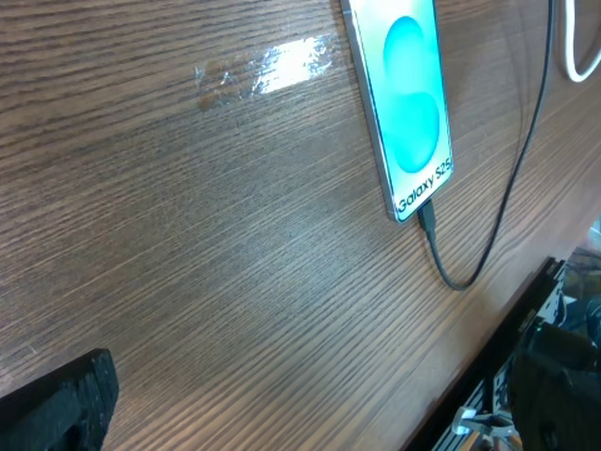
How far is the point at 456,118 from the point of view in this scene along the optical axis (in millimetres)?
297

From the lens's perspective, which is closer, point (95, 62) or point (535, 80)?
point (95, 62)

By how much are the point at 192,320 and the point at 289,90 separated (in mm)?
114

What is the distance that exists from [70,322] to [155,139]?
74mm

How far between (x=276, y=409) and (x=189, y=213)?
5.28 inches

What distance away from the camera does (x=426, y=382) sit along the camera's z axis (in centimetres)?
37.0

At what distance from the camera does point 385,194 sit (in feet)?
0.84

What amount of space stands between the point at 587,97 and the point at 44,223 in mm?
611

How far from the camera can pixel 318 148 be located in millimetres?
211

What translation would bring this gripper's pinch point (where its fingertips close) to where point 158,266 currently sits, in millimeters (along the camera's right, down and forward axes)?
(-61, -18, 72)

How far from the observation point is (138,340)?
0.554 feet

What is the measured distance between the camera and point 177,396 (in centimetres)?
18.8

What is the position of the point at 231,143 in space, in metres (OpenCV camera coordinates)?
(-0.030, -0.035, 0.177)

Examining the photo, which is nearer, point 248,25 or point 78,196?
point 78,196

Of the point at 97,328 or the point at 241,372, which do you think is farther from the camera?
the point at 241,372

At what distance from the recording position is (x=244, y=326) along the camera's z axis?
20.6cm

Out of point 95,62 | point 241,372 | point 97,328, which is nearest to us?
point 95,62

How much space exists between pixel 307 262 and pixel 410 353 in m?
0.16

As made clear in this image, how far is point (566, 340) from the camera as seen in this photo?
0.44 meters

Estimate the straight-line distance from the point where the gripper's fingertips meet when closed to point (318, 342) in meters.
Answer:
0.16

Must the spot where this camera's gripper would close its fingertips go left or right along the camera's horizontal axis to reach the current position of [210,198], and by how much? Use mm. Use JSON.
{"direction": "left", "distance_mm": 41}

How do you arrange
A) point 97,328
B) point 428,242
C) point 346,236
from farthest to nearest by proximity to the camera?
1. point 428,242
2. point 346,236
3. point 97,328

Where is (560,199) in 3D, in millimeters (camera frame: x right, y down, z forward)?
(348, -34, 525)

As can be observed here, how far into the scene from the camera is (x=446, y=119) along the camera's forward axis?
0.28 meters

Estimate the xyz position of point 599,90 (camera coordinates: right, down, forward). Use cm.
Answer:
(41.1, -18.5, 53.5)

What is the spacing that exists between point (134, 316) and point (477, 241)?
313mm

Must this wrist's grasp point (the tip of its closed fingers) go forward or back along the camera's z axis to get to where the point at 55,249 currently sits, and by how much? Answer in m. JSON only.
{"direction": "forward", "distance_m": 0.046}
